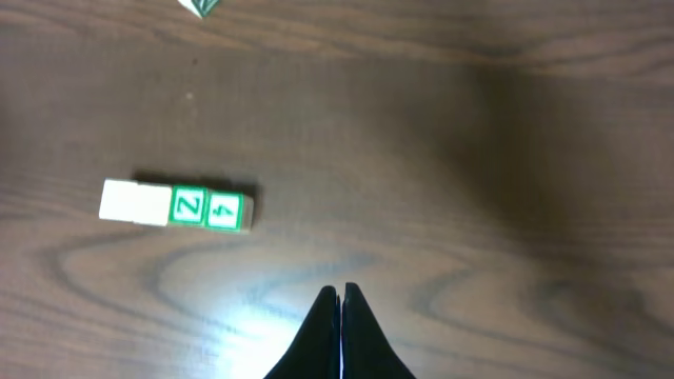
Tell me if the white block @ (118,199) is wider than 7.1 centimeters. Return a boolean.
False
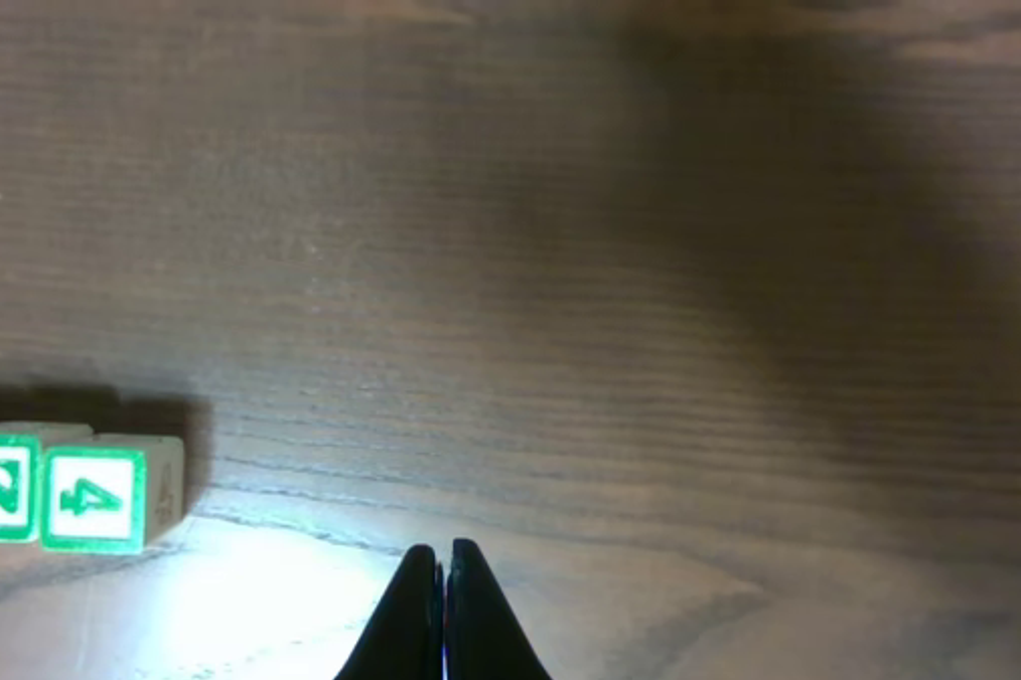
Tell me if the green end block @ (95,475) is wider than 4 centimeters. Return a boolean.
False
